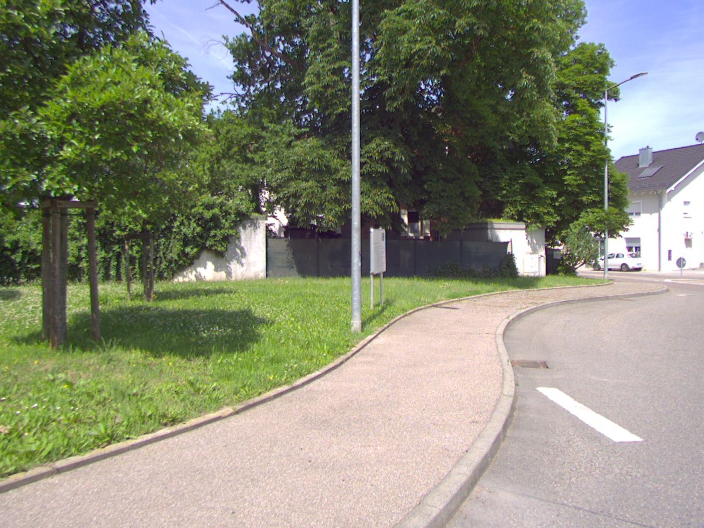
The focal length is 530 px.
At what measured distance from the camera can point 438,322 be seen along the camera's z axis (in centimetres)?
1012

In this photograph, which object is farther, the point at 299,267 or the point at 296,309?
the point at 299,267

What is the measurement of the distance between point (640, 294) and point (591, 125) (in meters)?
8.76

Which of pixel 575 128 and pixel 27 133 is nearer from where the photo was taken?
pixel 27 133

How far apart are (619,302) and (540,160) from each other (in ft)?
36.0

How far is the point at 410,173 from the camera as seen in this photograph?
17655mm

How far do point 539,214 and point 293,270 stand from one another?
1231 centimetres

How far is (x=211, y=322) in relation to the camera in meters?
7.77

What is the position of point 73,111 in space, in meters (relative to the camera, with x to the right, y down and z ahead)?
(-2.56, -1.35, 4.64)

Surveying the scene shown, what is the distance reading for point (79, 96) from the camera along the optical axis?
14.3 ft

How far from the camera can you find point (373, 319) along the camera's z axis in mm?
9450

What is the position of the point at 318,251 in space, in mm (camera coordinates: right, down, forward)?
(-1252, -459, 19469)

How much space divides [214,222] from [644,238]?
37170mm

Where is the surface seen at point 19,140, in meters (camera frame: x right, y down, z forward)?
(-3.15, -1.12, 4.75)

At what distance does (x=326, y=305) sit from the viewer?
34.5 feet

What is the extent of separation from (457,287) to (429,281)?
5.04 feet

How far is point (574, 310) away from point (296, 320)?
25.9ft

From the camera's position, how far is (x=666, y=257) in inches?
1620

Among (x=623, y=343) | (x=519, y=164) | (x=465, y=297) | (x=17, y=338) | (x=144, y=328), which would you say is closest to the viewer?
(x=17, y=338)

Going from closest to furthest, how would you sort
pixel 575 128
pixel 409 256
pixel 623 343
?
pixel 623 343
pixel 409 256
pixel 575 128

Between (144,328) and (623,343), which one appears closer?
(144,328)

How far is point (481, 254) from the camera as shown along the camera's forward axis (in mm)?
21526

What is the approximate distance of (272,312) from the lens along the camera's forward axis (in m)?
9.24
